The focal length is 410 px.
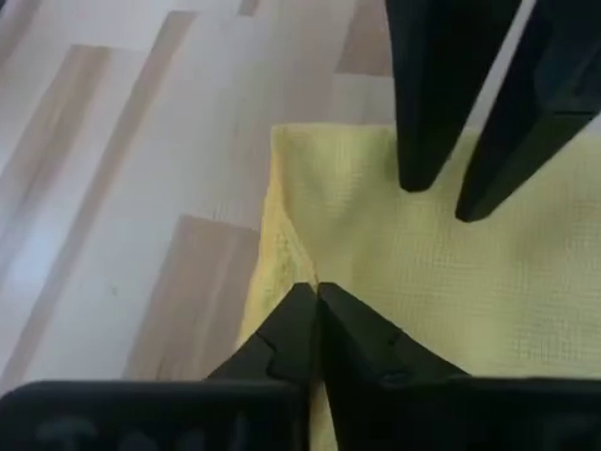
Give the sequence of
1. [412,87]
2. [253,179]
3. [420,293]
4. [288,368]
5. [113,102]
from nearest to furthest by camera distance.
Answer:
[288,368]
[412,87]
[420,293]
[253,179]
[113,102]

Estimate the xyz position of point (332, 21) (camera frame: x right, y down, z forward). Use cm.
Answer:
(1.4, -8.8, 17.7)

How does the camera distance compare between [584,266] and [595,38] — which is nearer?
[595,38]

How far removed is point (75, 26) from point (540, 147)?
209 millimetres

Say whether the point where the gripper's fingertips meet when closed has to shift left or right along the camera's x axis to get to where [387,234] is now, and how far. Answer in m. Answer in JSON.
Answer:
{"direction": "right", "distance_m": 0.026}

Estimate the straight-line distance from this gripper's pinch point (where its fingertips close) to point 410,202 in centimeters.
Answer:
5.4

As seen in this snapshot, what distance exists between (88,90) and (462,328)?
7.07 inches

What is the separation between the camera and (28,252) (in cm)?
15.0

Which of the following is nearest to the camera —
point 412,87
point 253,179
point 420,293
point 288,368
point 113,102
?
point 288,368

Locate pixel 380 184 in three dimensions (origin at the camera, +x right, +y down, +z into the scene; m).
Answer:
(0.027, -0.014, 0.143)

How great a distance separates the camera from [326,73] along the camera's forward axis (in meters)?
0.167

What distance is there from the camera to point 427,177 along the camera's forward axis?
0.126 metres

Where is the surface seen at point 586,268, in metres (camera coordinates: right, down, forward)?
(0.087, 0.013, 0.130)

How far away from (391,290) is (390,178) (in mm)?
39

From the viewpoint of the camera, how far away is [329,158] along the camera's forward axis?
0.473ft

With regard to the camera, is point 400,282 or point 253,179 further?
point 253,179

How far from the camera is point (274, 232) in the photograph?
5.36 inches

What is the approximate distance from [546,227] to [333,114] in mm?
83

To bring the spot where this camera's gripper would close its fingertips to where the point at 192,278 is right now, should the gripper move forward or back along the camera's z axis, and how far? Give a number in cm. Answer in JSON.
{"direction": "forward", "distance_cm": 3.1}

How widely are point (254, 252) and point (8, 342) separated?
0.095 meters

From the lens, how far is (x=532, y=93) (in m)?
0.087

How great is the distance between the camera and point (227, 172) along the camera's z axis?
0.509ft

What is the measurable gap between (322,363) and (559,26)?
0.083m

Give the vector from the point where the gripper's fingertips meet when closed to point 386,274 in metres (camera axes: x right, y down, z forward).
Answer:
(0.024, -0.003, 0.024)

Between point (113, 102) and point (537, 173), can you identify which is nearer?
point (537, 173)

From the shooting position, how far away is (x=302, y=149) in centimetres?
14.6

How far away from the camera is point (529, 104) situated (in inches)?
3.47
